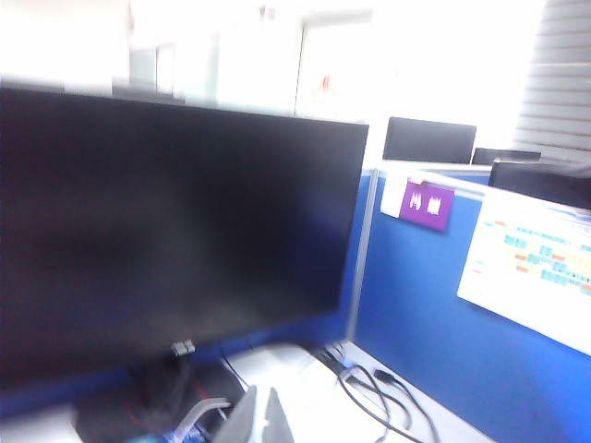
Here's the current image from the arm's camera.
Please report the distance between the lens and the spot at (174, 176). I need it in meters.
0.533 m
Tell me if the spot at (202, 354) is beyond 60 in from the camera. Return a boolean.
false
